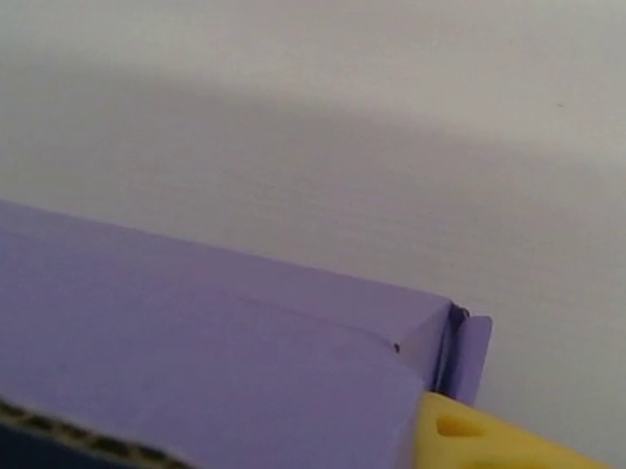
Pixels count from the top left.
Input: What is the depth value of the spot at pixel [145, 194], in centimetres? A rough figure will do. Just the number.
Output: 22
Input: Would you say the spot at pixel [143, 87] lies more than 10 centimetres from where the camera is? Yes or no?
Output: Yes
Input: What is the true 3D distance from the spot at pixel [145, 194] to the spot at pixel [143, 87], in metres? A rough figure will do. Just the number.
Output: 0.05
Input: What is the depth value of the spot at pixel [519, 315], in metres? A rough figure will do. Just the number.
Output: 0.18
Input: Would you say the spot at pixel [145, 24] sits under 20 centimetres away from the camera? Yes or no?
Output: No
